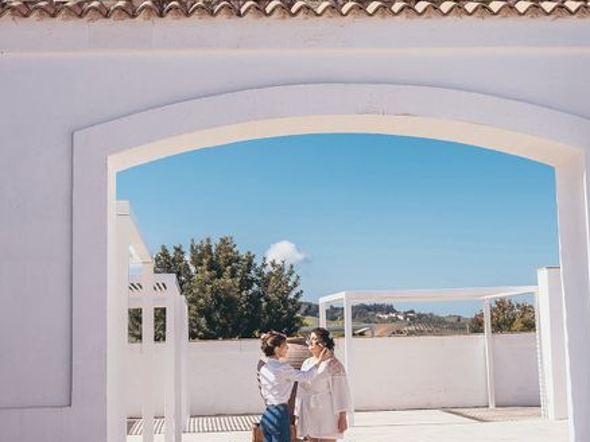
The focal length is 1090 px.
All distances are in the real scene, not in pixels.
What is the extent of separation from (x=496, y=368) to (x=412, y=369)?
1.80 meters

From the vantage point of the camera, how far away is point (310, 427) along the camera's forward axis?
30.6ft

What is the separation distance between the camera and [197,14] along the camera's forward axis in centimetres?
799

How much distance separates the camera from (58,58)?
8.01 meters

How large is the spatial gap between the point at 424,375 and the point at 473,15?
16396 millimetres

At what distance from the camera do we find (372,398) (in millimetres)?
23398

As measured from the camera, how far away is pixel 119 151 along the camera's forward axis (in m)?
7.91

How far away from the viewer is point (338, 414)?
9384 millimetres

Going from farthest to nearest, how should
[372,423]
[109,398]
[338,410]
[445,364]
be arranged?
[445,364] > [372,423] > [338,410] > [109,398]

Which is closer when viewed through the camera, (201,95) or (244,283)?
(201,95)

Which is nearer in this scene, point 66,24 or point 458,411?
point 66,24

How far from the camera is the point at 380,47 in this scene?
319 inches

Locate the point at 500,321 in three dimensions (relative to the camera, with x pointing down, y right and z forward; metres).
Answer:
(3.50, 7.16, 37.97)

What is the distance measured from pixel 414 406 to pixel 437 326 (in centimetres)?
1363

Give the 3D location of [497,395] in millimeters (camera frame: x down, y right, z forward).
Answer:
(3748, 4356, 23443)

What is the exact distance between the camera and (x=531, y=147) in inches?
331

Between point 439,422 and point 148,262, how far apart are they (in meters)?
8.55

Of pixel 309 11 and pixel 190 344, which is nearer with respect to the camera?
pixel 309 11

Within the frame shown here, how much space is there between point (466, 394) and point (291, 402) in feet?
37.4

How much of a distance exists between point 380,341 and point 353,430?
5376 mm

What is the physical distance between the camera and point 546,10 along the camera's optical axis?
8014mm

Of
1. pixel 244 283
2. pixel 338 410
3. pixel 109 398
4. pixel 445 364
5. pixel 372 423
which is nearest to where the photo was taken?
pixel 109 398

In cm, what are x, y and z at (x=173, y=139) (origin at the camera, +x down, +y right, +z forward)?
(-60, -90, 804)
